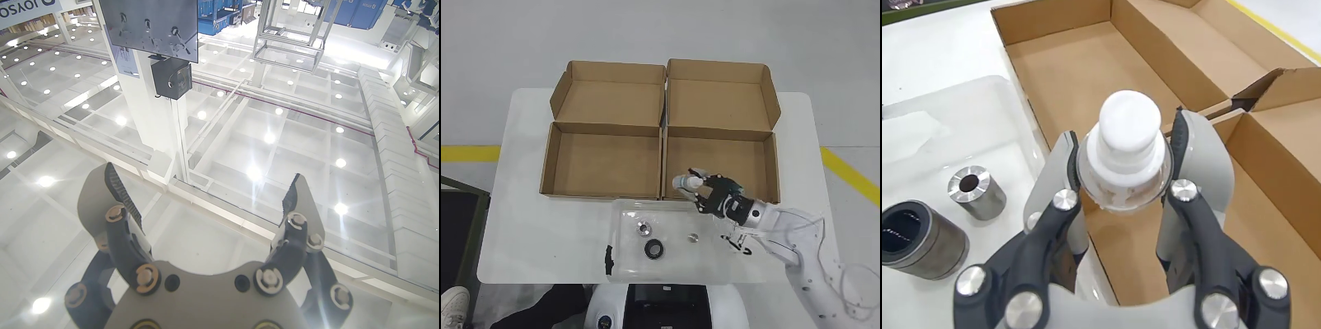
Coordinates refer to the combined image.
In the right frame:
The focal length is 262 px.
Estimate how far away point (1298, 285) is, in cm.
24.7
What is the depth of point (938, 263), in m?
0.213
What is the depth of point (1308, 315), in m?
0.232
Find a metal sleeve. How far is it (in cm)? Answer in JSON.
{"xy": [919, 239], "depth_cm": 19.0}
